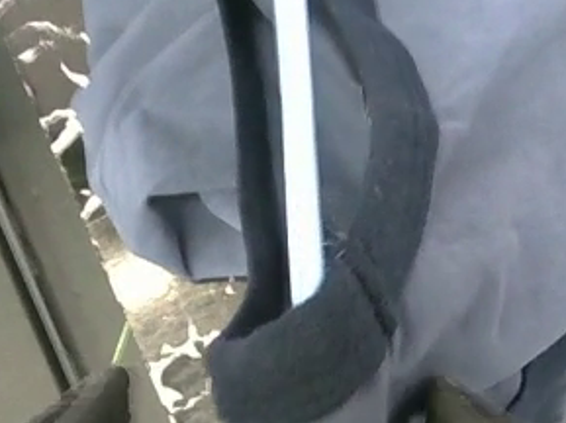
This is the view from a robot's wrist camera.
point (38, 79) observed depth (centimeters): 36
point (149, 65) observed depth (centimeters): 30
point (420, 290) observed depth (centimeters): 14
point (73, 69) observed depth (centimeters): 36
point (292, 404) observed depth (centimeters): 12
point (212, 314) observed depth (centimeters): 33
